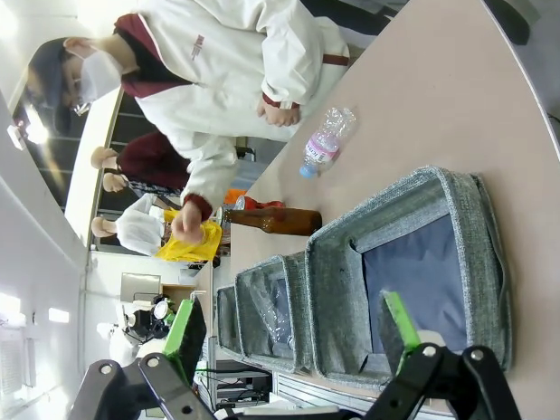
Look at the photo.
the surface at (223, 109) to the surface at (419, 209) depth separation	39.6 cm
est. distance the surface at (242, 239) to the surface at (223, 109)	53.0 cm
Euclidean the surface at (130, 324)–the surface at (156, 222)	191.8 cm
